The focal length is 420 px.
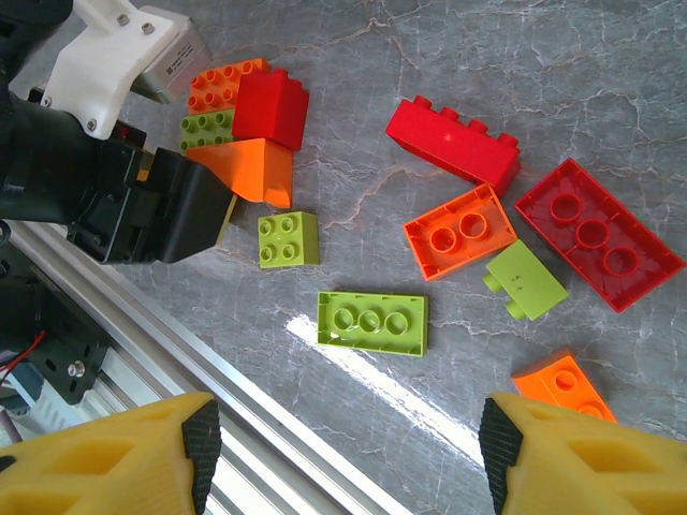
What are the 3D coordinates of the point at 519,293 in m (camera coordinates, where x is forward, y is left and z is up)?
(0.183, -0.075, -0.017)

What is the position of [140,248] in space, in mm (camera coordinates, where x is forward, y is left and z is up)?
(222, 110, 3)

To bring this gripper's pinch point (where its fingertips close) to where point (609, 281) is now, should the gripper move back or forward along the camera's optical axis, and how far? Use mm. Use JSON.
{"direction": "forward", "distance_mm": 86}

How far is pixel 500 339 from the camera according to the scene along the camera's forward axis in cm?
21.5

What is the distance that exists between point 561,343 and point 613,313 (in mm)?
27

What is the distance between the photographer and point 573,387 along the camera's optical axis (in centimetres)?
17.1

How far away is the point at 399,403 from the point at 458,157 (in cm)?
13.8

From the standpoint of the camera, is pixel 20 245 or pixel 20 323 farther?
pixel 20 245

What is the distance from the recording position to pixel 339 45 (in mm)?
264

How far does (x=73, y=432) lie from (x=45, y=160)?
158mm

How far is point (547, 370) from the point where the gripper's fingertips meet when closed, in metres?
0.122

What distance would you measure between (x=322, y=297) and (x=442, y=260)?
7.4 cm

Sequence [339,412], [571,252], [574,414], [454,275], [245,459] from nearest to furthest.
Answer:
[574,414] < [571,252] < [454,275] < [339,412] < [245,459]

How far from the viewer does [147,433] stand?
0.230 feet

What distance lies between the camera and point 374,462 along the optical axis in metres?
0.241

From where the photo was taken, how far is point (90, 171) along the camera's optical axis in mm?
202

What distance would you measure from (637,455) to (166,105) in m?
0.354

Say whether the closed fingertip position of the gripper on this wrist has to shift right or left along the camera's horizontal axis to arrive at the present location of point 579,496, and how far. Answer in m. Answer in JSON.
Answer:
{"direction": "right", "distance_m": 0.031}

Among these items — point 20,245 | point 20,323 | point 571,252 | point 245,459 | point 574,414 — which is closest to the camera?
point 574,414

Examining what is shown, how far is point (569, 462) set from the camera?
6.2 cm

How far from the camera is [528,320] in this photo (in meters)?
0.210

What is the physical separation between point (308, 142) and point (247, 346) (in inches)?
5.57

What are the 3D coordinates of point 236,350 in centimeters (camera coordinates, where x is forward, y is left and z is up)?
(28.7, 7.6, -6.6)

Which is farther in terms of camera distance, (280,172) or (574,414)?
(280,172)

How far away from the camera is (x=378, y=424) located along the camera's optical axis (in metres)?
0.241

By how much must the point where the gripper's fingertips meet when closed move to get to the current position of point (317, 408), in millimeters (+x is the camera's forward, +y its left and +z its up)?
(165, 19, -60)

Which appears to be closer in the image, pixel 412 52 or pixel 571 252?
pixel 571 252
